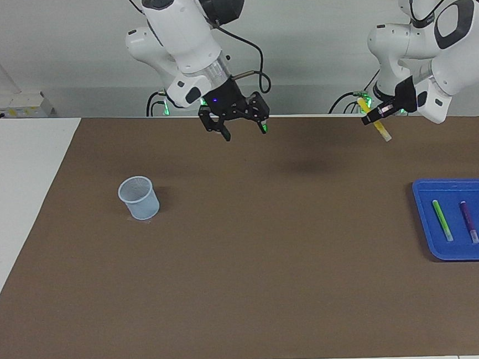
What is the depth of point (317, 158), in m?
1.137
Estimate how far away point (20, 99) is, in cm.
184.3
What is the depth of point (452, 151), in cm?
116.4
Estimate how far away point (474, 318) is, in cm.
84.3
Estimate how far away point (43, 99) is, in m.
1.874
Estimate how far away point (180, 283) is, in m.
0.887
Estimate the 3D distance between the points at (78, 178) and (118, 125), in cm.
24.2
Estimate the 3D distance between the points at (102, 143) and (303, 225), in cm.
74.8
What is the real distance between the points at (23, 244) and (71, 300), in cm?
23.8
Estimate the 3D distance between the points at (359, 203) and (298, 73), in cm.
105.4
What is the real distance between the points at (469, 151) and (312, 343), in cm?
83.2
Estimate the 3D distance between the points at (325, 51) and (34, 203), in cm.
140.7
